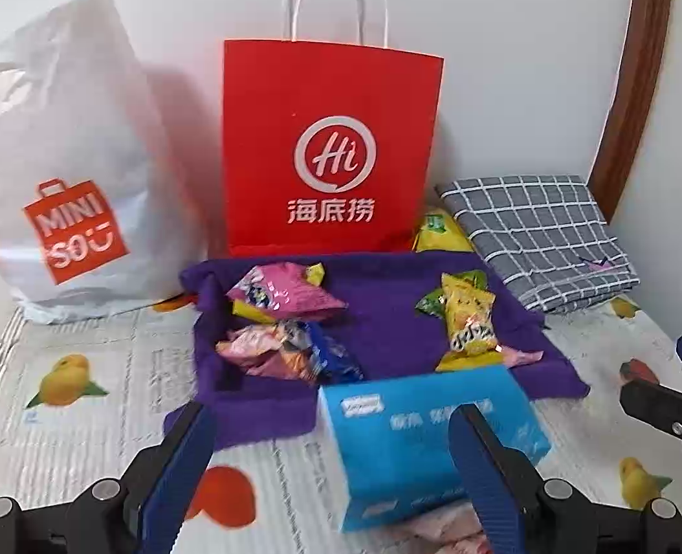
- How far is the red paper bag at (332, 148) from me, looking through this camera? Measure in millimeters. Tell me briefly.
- Estimated at 392 millimeters.
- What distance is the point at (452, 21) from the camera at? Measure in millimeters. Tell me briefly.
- About 440 millimeters from the camera.
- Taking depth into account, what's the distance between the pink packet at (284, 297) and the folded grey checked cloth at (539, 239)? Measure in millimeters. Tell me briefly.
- Straight line: 404 millimeters.
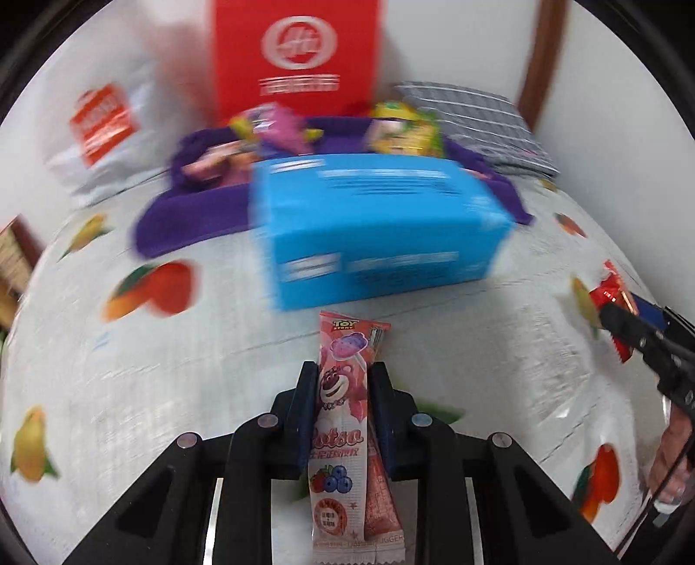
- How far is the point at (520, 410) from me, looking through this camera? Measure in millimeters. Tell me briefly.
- Estimated at 120 millimeters.
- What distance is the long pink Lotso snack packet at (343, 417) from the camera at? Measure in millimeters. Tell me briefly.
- About 95 millimeters from the camera.
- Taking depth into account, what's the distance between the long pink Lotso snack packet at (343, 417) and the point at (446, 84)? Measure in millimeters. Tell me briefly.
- Straight line: 587 millimeters.
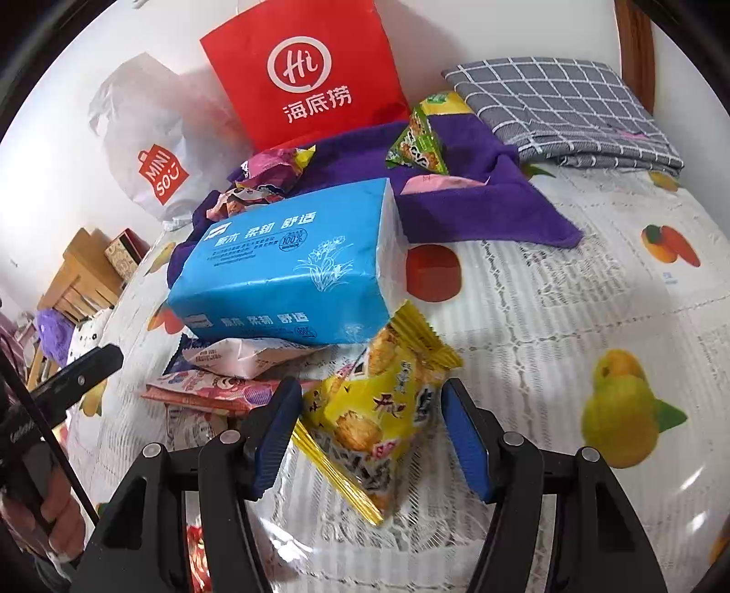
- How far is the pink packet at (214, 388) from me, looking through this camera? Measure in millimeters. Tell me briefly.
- Estimated at 130 millimeters.
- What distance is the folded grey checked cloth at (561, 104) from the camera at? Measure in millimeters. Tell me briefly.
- About 237 millimeters from the camera.
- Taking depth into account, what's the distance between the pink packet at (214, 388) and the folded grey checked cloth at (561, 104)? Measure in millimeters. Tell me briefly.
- Straight line: 483 millimeters.
